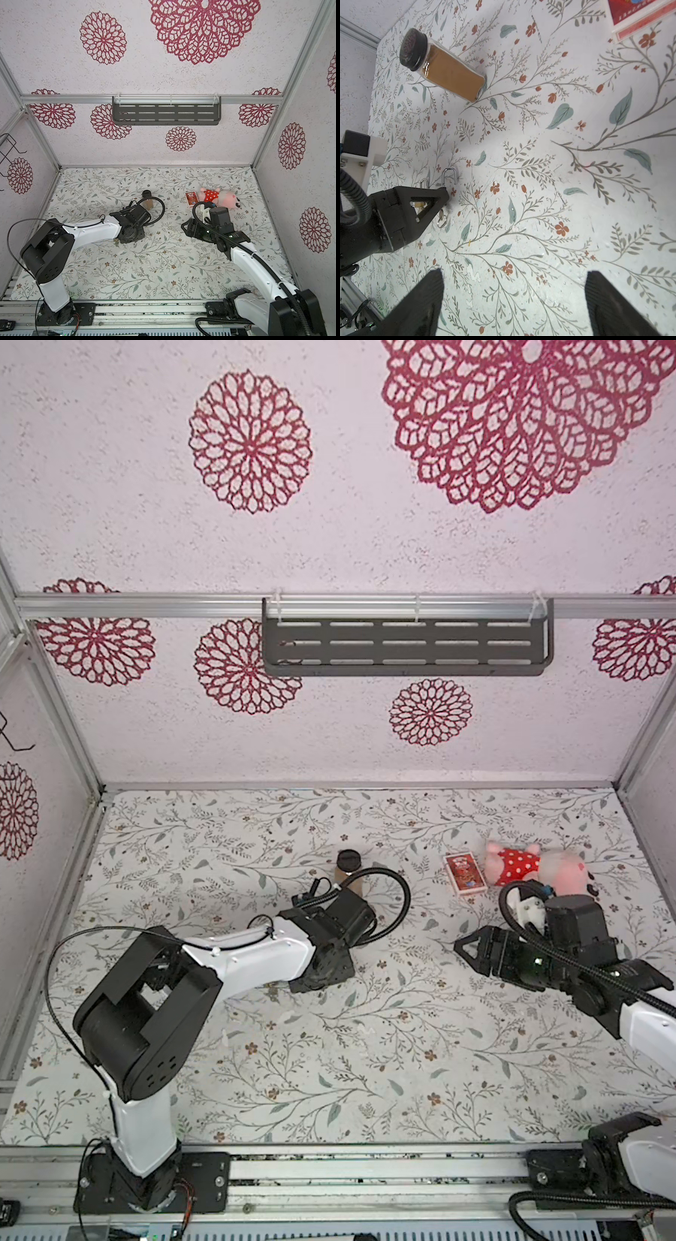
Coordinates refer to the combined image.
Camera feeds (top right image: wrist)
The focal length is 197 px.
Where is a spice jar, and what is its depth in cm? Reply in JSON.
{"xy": [445, 70], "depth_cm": 25.5}
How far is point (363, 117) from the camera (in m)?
0.681
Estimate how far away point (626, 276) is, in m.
0.167
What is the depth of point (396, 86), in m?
0.518
